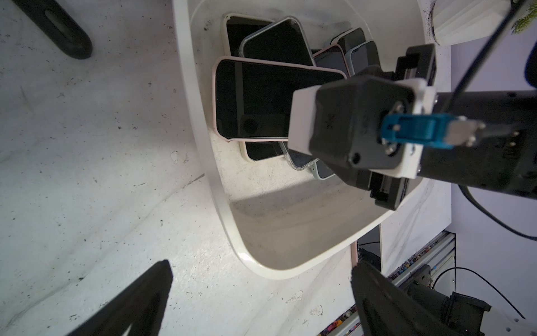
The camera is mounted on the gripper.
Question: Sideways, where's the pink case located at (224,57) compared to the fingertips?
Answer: Best guess: 3.8 cm to the left.

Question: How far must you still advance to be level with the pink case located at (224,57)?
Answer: Looks like 14.0 cm.

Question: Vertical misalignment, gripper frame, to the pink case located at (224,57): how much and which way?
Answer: 9.3 cm up in the tool frame.

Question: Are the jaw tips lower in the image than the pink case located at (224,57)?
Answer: Yes.

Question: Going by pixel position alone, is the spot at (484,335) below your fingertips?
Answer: Yes.

